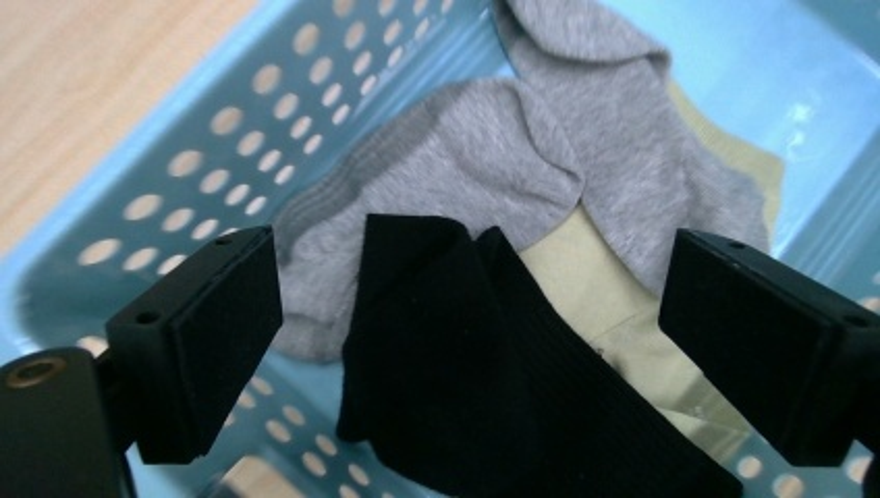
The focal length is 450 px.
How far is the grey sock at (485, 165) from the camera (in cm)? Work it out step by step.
Physical size ≈ 15.5 cm
Endpoints: (284, 207), (683, 125)
Size in the image = √((683 − 284)² + (207 − 125)²) = 407 px
Distance = focal length × physical size / size in the image = 450 × 15.5 / 407 = 17.1 cm
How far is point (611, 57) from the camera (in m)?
0.18
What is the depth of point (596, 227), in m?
0.18
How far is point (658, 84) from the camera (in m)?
0.17
